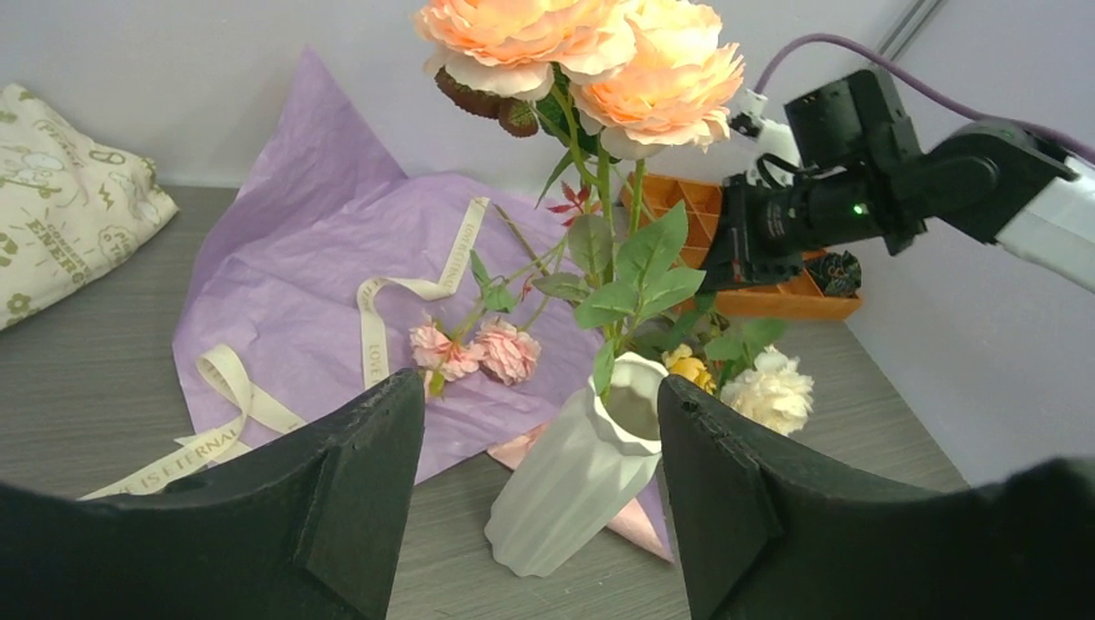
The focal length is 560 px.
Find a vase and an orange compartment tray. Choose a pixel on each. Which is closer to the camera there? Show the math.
Vase: at (583, 472), depth ≈ 35.8 cm
Orange compartment tray: at (792, 300), depth ≈ 83.6 cm
Compare the depths: 35.8 < 83.6
Closer: vase
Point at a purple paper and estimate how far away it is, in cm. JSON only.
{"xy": [332, 222], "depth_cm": 66.0}
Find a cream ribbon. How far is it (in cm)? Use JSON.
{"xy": [214, 446], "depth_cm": 46.3}
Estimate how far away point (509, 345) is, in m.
0.59
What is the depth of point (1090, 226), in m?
0.32
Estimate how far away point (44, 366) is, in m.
0.47
